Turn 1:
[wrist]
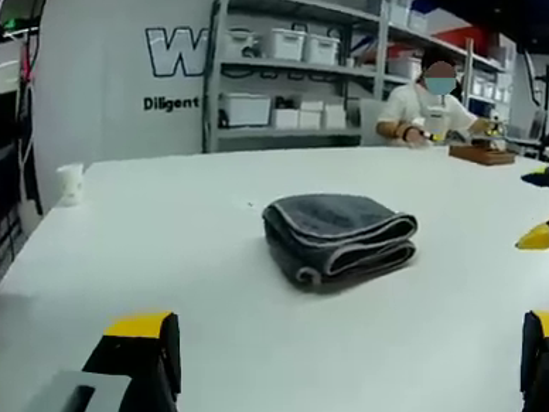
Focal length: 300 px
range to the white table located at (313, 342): 0.27 meters.
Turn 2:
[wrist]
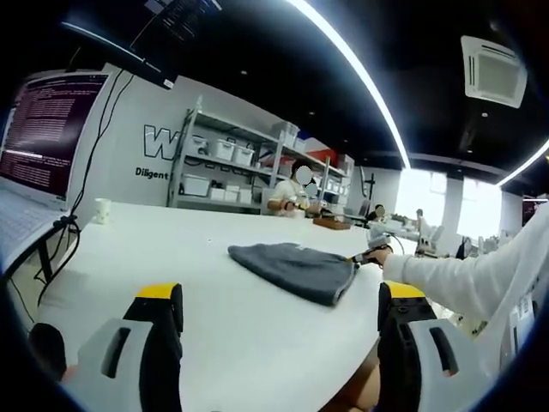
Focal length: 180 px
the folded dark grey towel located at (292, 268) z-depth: 0.49 meters.
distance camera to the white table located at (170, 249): 0.45 meters.
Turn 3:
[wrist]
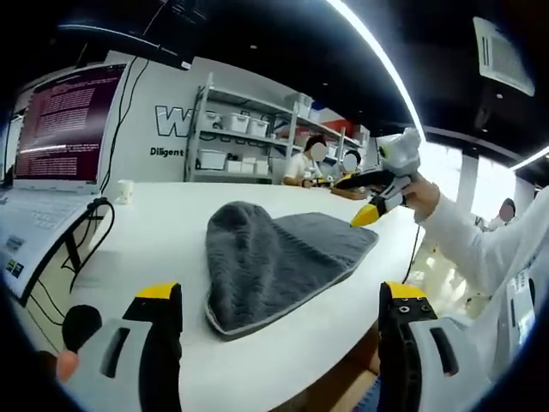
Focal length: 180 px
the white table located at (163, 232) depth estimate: 0.40 meters.
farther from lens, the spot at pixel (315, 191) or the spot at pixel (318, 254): The spot at pixel (315, 191).
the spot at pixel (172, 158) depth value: 2.34 meters.
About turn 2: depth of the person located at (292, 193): 1.94 meters.
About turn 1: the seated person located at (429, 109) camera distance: 1.53 meters.
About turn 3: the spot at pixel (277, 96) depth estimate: 3.18 meters.
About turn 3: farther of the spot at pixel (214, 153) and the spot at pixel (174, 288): The spot at pixel (214, 153).
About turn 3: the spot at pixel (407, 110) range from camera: 3.22 meters.
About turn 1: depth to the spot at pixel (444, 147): 1.58 meters.
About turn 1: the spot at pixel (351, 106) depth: 3.08 meters.
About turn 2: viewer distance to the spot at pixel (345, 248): 0.88 meters.
